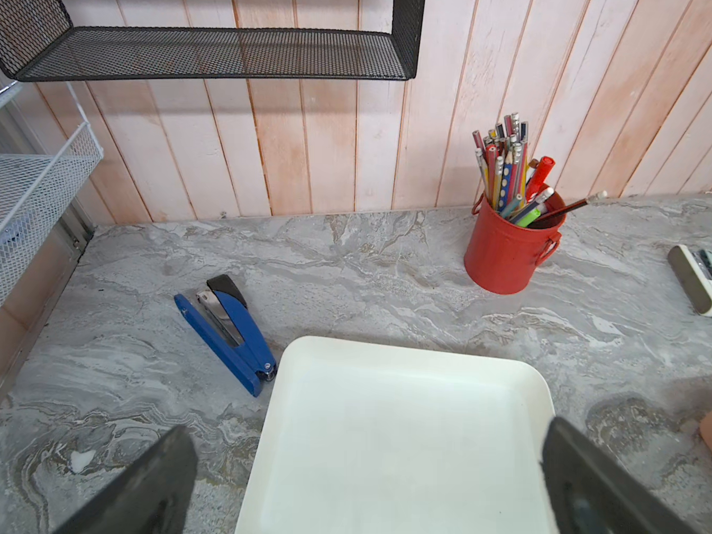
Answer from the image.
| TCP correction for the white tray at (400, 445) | 1.2 inches right; 9.3 inches down |
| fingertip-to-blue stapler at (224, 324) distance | 13.6 inches |
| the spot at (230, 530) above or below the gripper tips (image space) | below |
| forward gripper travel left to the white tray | 6.1 inches |
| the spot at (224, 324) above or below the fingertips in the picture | above |
